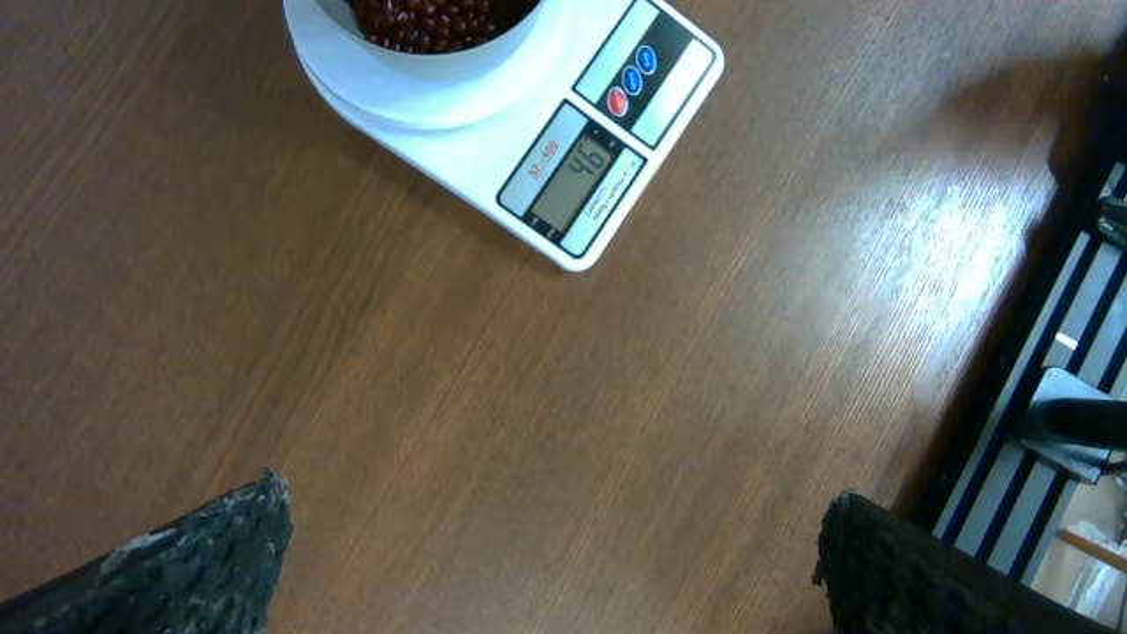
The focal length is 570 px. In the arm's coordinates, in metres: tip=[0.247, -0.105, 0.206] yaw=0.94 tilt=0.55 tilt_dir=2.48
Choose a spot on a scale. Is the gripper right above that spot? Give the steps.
Scale: at (537, 120)
Spot straight below the gripper: (554, 416)
Gap right in the picture ≈ -0.010 m
Gap up in the picture ≈ 0.158 m
Picture right, in the arm's axes = (cos(yaw), sin(yaw)) = (cos(0.94), sin(0.94)) = (0.590, 0.808)
Picture up, in the arm's axes = (-sin(yaw), cos(yaw)) = (-0.808, 0.590)
Move = gap right * picture right + gap up * picture up = -0.010 * (0.590, 0.808) + 0.158 * (-0.808, 0.590) = (-0.134, 0.085) m
New position = tip + move = (0.247, -0.105) + (-0.134, 0.085) = (0.113, -0.020) m
Distance to move = sqrt((-0.134)^2 + 0.085^2) = 0.159 m
Lined up (within 0.02 m)? 0.159 >= 0.02, so no
